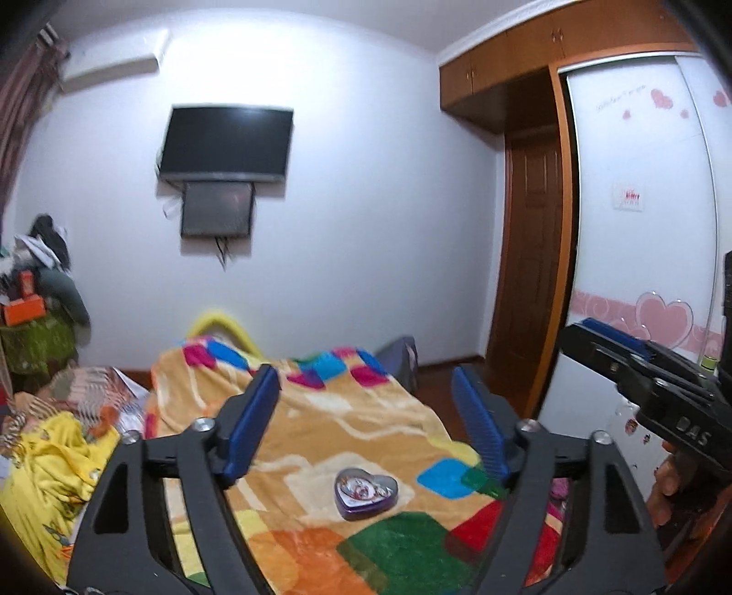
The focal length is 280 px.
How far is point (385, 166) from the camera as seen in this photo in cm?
165.8

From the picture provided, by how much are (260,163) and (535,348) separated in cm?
215.7

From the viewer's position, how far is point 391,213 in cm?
174.2

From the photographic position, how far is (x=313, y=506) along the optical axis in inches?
13.27

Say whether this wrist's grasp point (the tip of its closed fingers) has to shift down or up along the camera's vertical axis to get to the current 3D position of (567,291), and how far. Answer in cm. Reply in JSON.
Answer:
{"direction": "up", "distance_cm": 5.3}

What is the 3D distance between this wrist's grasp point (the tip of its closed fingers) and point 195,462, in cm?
8.7

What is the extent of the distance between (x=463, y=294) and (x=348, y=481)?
6.380 ft

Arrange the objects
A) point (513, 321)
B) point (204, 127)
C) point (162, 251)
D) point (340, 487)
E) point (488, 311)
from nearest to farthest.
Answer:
point (340, 487) < point (204, 127) < point (162, 251) < point (513, 321) < point (488, 311)

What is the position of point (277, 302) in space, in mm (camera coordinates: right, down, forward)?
(-512, 40, 1563)

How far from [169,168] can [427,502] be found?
1.664 m

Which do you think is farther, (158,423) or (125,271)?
(125,271)

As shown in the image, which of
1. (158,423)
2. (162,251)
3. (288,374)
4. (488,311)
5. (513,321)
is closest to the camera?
(158,423)

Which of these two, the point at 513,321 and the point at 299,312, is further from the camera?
the point at 513,321

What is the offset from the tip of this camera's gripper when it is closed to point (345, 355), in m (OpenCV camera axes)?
(-0.077, 0.180, 0.862)

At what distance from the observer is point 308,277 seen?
160.7 centimetres

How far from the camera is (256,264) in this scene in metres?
1.469

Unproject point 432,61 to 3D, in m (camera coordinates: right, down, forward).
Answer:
(0.520, -1.857, 1.617)

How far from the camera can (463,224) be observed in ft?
6.565

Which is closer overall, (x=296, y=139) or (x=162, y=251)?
(x=162, y=251)

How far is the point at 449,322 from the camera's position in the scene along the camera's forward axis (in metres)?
2.132

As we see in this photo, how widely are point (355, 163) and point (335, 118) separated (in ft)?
1.063

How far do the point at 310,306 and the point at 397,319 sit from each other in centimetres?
61.3

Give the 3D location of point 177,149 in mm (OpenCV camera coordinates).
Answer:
(-992, -761, 1079)

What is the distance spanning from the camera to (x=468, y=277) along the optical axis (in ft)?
6.989

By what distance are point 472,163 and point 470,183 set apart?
17.8cm

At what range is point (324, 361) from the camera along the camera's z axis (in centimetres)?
96.7

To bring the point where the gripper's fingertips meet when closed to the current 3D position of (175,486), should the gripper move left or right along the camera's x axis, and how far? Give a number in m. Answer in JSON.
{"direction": "left", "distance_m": 0.340}
